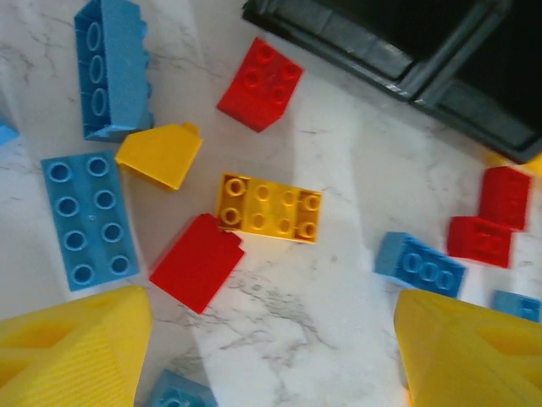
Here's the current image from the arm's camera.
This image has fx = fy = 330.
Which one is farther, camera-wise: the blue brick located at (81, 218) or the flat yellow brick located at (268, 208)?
The flat yellow brick

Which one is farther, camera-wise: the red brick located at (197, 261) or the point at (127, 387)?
The red brick located at (197, 261)

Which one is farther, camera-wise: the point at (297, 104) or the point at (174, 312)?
The point at (297, 104)

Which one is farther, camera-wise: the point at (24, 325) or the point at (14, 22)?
The point at (14, 22)

